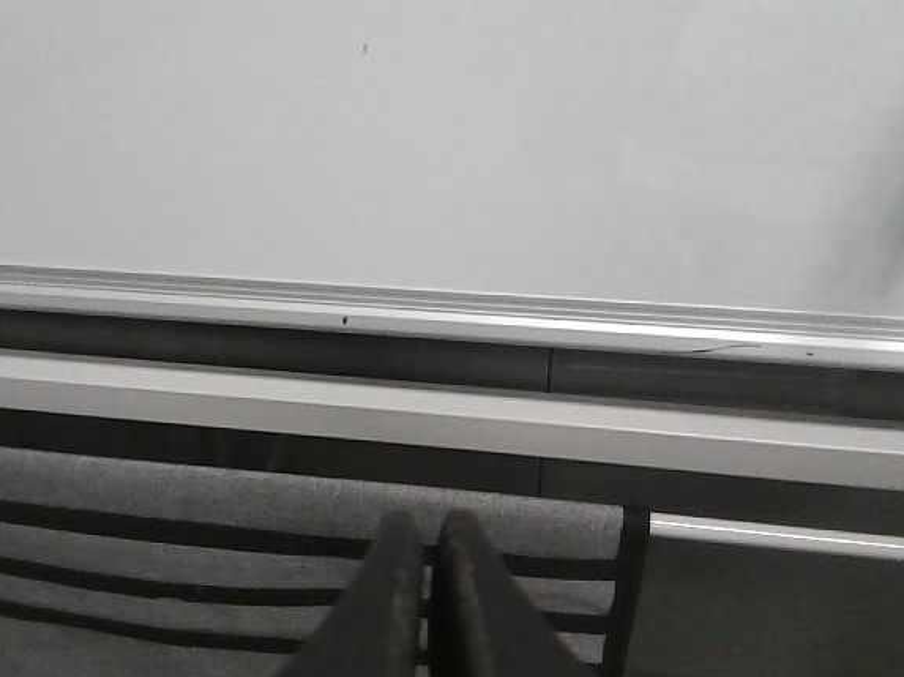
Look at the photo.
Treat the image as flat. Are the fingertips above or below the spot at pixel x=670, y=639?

above

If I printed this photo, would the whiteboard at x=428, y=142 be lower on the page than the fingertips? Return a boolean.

false

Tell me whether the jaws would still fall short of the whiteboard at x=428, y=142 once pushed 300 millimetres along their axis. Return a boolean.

false

